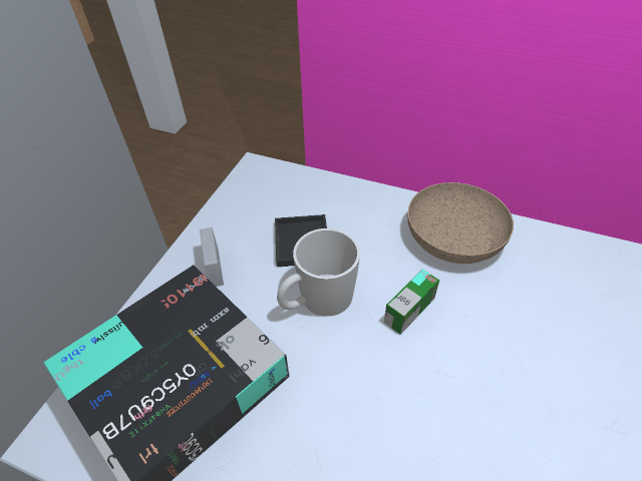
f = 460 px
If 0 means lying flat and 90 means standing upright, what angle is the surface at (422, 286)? 1 degree
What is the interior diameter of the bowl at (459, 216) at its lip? 13.4 centimeters
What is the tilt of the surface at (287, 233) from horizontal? 0 degrees
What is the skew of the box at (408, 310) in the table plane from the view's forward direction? 45 degrees
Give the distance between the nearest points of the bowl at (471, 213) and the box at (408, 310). 3.7 centimeters
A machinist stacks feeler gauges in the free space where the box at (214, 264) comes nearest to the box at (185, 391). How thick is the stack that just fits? 1.0 centimeters
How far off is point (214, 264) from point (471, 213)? 36.9 centimeters
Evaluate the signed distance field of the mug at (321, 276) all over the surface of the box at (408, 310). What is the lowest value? 4.4 centimeters
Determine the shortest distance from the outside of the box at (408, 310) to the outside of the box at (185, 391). 13.0 centimeters
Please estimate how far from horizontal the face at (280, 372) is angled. 90 degrees
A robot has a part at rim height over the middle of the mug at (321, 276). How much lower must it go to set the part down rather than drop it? 7.8 centimeters
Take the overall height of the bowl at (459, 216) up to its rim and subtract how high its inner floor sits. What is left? 3.5 centimeters
